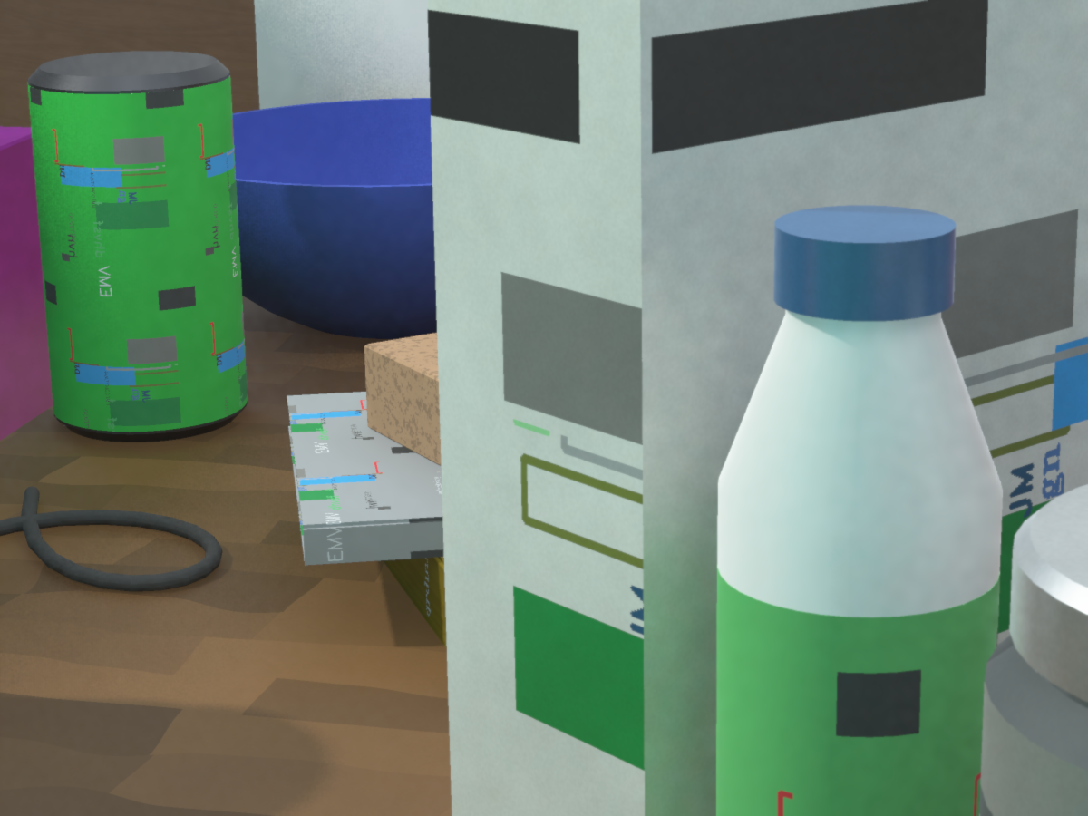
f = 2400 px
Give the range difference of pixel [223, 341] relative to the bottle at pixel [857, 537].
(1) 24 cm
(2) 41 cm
(2)
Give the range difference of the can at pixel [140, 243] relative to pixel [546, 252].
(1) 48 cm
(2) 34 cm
(2)
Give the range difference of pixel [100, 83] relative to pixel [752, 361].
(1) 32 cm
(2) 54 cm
(1)
